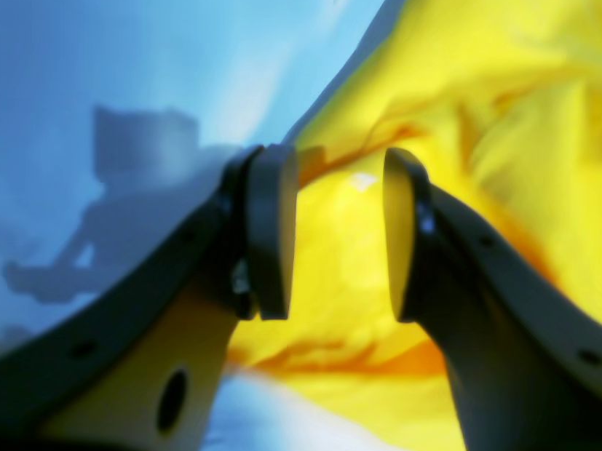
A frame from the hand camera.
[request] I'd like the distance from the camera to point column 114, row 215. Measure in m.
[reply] I'd say 0.187 m.
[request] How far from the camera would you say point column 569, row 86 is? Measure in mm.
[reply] It's 147 mm away.
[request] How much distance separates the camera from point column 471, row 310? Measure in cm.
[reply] Its depth is about 7.5 cm.
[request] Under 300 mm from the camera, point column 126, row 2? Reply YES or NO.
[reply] YES
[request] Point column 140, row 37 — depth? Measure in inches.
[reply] It's 6.6 in away.
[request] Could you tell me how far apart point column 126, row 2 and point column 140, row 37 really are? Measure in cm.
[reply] approx 1.4 cm
